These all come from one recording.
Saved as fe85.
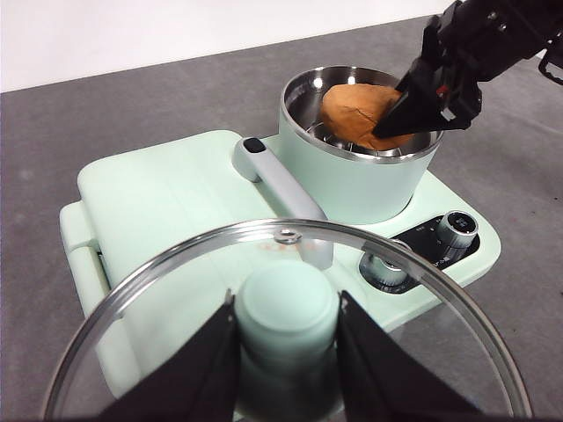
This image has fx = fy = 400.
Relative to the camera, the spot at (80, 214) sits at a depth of 33.8 cm.
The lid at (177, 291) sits 18.4 cm from the camera.
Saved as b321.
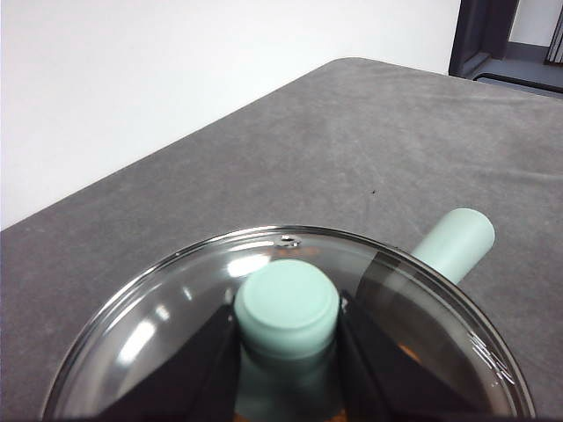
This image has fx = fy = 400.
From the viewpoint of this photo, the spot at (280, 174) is 49.1 cm away.
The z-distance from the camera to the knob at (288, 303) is 11.1 cm.
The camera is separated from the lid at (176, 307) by 17.9 cm.
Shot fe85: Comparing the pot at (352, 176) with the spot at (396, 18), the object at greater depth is the spot at (396, 18).
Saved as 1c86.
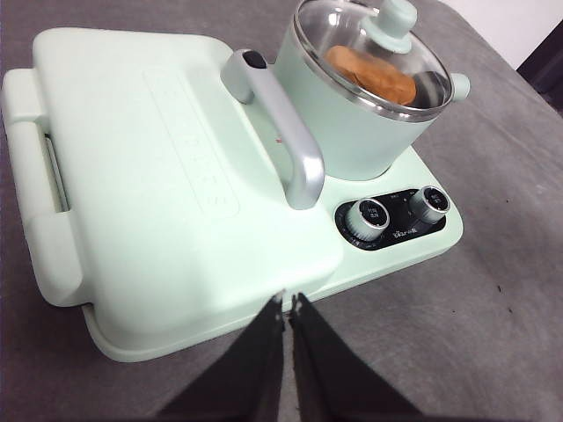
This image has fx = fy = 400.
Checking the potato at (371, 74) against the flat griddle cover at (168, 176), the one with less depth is the flat griddle cover.
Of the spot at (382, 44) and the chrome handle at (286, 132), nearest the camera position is the chrome handle at (286, 132).
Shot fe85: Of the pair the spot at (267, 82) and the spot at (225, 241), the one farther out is the spot at (267, 82).
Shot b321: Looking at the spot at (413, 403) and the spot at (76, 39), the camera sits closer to the spot at (413, 403).
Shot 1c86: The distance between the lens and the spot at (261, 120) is 32.6 cm.
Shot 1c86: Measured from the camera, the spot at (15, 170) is 25.3 cm away.
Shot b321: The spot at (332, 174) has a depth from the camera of 48.5 cm.
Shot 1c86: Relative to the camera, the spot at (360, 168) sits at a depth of 36.6 cm.
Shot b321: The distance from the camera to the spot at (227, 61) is 58.7 cm.
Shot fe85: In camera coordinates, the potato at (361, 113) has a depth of 37.1 cm.
